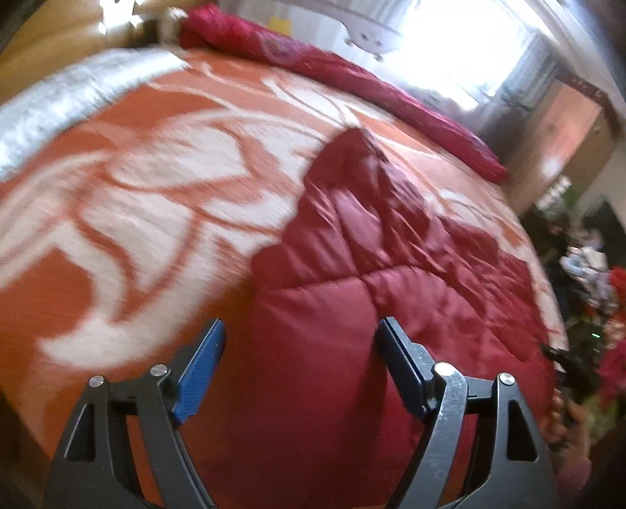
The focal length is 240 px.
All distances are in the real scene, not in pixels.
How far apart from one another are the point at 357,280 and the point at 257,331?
64 millimetres

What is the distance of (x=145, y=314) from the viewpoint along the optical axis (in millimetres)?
162

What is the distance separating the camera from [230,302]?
19.8 cm

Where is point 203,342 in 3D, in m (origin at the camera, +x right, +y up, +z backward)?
(-0.041, -0.035, -0.090)

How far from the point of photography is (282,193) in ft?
1.026

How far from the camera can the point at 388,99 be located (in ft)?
2.660

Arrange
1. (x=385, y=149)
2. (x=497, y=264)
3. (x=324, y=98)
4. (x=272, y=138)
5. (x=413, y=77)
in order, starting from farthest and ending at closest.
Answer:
(x=413, y=77), (x=324, y=98), (x=385, y=149), (x=272, y=138), (x=497, y=264)

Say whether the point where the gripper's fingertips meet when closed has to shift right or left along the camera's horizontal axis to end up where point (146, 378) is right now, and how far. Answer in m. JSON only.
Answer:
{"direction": "left", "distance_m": 0.052}

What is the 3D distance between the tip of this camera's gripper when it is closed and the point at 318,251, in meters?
0.041

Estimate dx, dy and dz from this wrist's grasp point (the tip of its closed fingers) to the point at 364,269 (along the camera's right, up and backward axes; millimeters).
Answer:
(39, 27, -15)

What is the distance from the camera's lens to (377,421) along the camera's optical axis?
9.0 centimetres

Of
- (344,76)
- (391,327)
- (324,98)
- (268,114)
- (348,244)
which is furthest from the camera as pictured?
(344,76)

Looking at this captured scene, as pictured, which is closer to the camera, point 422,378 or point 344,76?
point 422,378

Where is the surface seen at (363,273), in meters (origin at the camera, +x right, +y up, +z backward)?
(0.038, -0.010, -0.145)

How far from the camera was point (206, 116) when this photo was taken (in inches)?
14.47

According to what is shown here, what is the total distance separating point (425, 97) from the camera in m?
1.171

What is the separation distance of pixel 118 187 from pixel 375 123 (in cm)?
71.9

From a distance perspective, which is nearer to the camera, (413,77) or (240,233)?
(240,233)

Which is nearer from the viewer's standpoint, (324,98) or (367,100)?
(324,98)

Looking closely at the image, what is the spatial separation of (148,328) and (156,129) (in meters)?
0.324

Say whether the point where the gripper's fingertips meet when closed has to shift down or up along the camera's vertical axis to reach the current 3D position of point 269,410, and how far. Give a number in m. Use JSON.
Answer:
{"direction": "down", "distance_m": 0.037}

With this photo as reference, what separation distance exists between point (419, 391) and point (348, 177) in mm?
165

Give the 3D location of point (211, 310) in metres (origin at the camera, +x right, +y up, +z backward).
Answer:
(-0.075, -0.045, -0.187)

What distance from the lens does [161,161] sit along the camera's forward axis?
0.267m

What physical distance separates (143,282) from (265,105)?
0.466m

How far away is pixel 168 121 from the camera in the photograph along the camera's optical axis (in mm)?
326

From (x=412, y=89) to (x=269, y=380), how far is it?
5.783 ft
